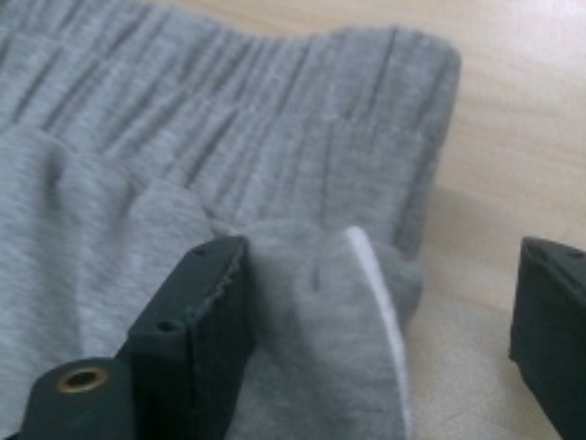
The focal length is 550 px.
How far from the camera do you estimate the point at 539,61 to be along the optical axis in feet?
0.499

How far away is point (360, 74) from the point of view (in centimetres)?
10.3

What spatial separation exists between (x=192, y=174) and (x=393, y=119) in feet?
0.153

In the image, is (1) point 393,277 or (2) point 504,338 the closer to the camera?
(1) point 393,277

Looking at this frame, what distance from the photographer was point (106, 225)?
0.364ft

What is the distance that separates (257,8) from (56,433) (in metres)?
0.159

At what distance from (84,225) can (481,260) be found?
0.088 meters

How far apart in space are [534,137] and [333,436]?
3.92 inches

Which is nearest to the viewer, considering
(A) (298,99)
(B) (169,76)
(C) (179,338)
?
(C) (179,338)

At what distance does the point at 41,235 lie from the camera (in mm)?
108

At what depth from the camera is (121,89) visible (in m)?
0.136

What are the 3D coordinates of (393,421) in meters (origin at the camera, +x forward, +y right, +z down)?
(0.075, 0.014, 0.028)

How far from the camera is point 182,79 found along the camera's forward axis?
13.7 cm

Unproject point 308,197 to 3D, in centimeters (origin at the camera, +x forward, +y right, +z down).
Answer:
(9.9, 0.3, -0.4)

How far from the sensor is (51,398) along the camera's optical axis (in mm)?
61

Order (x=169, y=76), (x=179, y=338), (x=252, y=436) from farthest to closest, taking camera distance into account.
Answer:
(x=169, y=76) → (x=252, y=436) → (x=179, y=338)

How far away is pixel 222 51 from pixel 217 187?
0.131ft

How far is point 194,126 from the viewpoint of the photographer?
12.8 cm

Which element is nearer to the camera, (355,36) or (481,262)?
(355,36)

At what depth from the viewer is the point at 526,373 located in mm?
96

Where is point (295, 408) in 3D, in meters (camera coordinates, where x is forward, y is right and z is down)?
(0.087, 0.000, 0.030)

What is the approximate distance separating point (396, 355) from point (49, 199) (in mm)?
79

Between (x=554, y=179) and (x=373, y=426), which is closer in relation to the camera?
(x=373, y=426)
